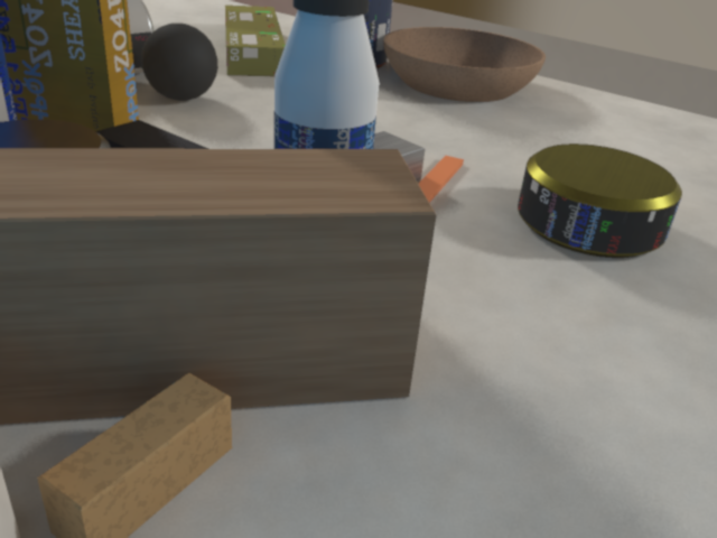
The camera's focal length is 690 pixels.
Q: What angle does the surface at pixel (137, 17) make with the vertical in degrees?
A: 33
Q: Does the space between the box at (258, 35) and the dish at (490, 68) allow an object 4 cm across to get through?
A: Yes
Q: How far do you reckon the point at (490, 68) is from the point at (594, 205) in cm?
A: 24
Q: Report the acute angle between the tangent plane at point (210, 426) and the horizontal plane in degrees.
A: 90
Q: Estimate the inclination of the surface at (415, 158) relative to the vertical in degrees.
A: 1
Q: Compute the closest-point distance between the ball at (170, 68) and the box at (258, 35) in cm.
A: 5
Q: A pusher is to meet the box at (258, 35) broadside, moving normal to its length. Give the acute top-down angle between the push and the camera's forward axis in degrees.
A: 80
